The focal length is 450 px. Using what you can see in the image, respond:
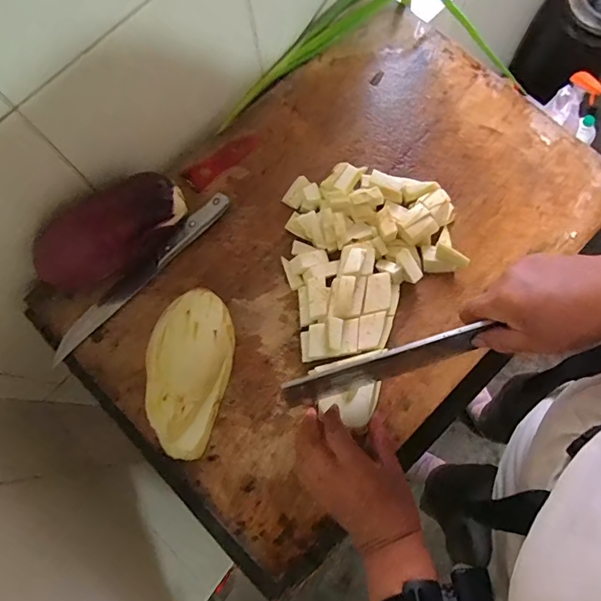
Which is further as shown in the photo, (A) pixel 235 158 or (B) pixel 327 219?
(A) pixel 235 158

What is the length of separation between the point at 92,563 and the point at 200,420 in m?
0.213

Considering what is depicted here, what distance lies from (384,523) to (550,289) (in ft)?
0.744

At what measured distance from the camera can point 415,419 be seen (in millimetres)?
451

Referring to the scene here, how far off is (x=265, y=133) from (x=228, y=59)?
8.8 centimetres

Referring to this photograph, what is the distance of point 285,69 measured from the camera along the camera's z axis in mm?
567

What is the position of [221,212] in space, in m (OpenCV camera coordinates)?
(-0.088, -0.098, 0.512)

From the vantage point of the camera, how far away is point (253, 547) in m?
0.423

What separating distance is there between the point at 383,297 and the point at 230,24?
0.338 meters

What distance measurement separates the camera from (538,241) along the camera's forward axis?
489 mm

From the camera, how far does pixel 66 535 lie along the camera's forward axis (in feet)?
1.624

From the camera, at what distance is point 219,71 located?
1.743 ft

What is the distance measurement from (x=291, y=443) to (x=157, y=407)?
0.445ft

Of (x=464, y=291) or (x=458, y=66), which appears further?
(x=458, y=66)

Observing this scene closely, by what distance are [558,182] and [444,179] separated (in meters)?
0.131

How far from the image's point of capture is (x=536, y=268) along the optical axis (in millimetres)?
322

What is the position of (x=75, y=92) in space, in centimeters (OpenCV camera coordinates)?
(-22.8, -21.1, 47.3)

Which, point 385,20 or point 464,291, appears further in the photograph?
point 385,20

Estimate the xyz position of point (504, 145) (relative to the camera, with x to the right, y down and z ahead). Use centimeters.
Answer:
(24.0, -18.2, 52.1)

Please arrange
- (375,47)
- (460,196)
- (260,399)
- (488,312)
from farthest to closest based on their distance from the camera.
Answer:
(375,47) > (460,196) > (260,399) > (488,312)

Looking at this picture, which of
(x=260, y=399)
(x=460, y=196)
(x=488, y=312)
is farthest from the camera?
(x=460, y=196)

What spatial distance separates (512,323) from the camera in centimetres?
32.4

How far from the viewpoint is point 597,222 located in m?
0.493
